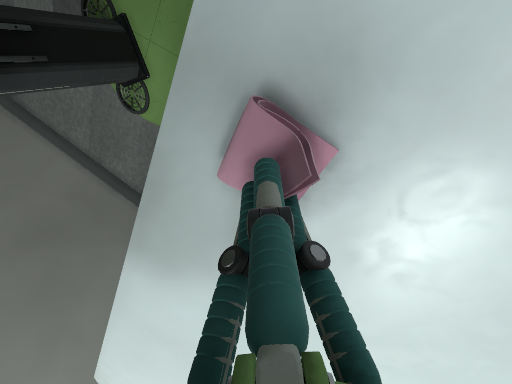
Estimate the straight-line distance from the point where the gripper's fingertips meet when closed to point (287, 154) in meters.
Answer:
0.025

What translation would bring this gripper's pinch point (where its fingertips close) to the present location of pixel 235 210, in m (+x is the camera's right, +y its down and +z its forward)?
(-0.024, 0.015, 0.069)

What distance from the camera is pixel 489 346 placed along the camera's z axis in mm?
170

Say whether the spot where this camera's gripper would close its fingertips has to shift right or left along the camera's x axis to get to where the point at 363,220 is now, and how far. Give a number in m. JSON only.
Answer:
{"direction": "right", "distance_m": 0.064}

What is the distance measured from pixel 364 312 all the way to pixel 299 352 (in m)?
0.183

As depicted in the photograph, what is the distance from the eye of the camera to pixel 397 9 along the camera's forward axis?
110mm

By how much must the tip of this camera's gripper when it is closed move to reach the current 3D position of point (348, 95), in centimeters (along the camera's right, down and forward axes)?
(4.3, -5.3, 0.0)

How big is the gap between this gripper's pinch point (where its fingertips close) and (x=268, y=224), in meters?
0.055

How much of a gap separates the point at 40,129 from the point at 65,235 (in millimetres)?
753

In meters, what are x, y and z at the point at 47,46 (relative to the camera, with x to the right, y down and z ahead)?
(-0.454, -0.316, 0.535)

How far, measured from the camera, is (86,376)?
826 mm

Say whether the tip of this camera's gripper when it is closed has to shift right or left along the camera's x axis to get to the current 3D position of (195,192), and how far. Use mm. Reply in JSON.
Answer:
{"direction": "left", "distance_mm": 58}

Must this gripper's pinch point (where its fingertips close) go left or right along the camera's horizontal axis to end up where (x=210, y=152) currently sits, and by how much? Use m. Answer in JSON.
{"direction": "left", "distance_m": 0.041}

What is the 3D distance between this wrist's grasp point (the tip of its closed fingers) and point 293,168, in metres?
0.019

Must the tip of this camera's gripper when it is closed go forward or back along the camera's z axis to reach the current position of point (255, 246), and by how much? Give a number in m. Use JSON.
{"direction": "back", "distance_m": 0.061}

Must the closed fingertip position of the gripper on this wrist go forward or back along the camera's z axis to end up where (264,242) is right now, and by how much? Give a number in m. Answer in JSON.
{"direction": "back", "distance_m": 0.062}

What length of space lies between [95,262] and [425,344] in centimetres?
123.7

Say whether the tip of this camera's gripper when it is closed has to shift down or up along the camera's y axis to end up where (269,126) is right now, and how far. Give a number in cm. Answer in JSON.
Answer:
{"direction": "up", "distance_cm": 3.6}

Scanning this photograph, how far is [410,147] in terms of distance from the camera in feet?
0.436

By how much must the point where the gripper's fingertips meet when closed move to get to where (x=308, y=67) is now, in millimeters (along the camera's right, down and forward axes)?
(22, -68, 1)
